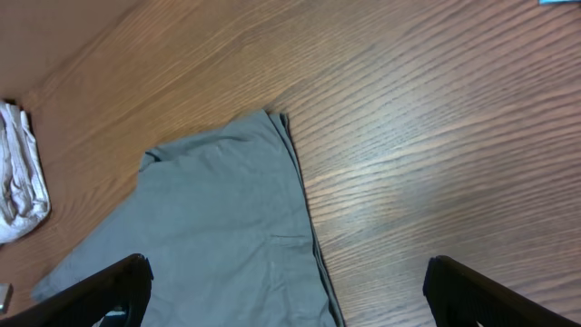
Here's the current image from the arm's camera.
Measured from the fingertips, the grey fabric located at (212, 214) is three hundred forty-two millimetres away.
